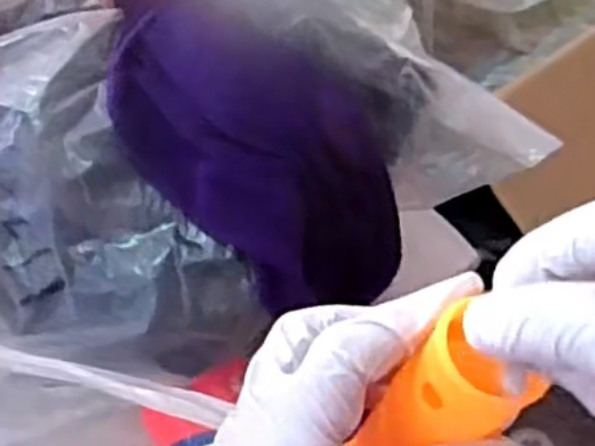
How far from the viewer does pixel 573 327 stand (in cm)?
20.9

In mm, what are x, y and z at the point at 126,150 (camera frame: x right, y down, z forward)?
(-98, -42, 488)

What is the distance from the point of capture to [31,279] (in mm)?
496

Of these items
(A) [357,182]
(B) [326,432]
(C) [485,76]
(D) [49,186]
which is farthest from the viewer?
(C) [485,76]

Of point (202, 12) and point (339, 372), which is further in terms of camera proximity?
point (202, 12)

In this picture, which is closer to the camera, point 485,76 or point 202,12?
point 202,12

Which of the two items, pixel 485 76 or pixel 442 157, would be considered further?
pixel 485 76

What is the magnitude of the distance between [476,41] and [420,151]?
0.408 meters

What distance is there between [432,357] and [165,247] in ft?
0.770

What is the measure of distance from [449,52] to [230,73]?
0.474 m

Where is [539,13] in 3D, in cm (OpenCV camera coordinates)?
(23.4, -20.7, 89.6)

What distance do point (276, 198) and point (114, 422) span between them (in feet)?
0.558

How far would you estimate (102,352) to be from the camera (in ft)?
1.573

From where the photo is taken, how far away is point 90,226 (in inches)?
18.78

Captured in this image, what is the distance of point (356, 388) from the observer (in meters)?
0.265

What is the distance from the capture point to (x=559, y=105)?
859 mm

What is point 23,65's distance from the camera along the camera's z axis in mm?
519

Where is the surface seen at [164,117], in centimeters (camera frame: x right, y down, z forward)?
(-7.5, -5.9, 47.9)

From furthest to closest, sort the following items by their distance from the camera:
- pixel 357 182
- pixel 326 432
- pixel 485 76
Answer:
pixel 485 76
pixel 357 182
pixel 326 432

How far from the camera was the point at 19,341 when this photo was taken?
50.1 centimetres

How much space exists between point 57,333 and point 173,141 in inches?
5.11

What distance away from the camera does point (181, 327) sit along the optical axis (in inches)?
18.45

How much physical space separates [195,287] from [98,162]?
9.2cm
